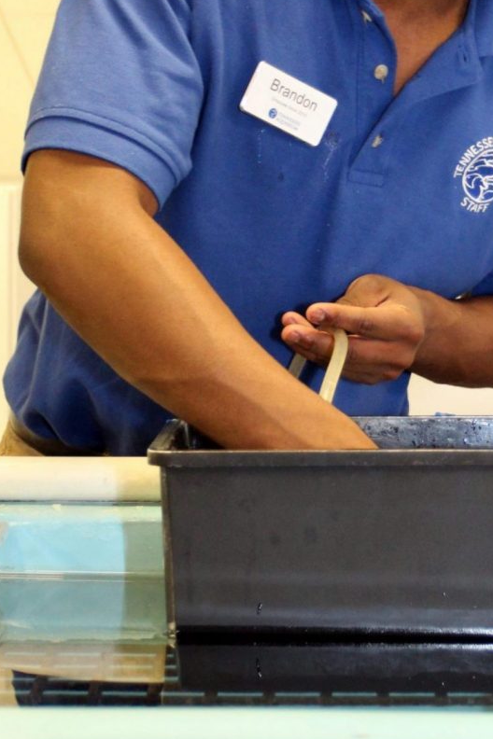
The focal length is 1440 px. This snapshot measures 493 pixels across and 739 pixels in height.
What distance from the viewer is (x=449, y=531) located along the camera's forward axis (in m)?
0.79

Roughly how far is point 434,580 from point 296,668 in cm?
9

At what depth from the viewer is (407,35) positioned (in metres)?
1.44

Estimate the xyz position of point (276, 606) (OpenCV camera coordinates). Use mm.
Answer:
(17, 133, 817)

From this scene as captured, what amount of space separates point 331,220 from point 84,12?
324 millimetres

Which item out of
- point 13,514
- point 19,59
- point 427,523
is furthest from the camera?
point 19,59

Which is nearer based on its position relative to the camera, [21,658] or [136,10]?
[21,658]

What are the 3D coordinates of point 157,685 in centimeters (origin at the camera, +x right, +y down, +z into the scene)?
(-5, 17, 79)

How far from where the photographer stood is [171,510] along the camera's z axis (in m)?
0.81

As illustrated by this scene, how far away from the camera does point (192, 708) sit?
0.65m

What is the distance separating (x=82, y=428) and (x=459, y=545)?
849mm

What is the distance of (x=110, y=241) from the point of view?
1.14 metres

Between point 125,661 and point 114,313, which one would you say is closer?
point 125,661

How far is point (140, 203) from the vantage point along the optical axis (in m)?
1.20

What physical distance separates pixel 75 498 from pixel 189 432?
0.33 feet

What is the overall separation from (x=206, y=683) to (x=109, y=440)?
79 cm

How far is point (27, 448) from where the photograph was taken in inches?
65.0

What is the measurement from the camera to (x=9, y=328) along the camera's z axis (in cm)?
218

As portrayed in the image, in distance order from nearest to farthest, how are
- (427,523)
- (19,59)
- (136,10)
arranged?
(427,523) < (136,10) < (19,59)

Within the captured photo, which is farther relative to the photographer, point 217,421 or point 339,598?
point 217,421

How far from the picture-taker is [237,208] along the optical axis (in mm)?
1414

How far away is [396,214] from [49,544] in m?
0.59

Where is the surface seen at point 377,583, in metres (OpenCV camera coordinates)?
(0.07, 0.12, 0.80)
